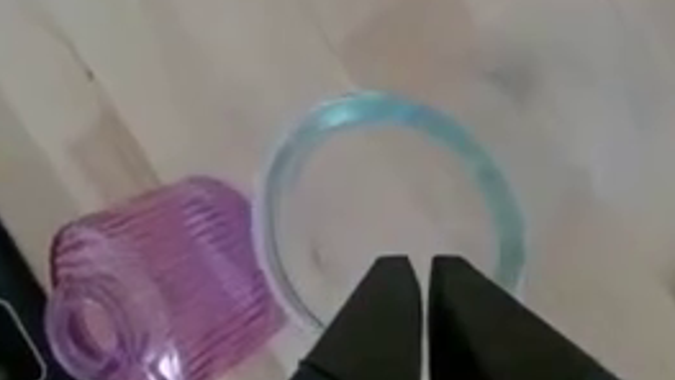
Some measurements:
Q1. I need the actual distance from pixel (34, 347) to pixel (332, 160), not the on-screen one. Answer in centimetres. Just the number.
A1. 16.8

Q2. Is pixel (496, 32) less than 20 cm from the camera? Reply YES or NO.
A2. NO

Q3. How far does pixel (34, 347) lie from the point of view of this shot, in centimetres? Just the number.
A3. 36.4

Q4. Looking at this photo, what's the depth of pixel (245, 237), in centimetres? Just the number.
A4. 30.0

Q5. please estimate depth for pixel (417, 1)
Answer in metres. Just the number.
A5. 0.264

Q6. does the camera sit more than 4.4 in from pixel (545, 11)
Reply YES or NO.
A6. YES

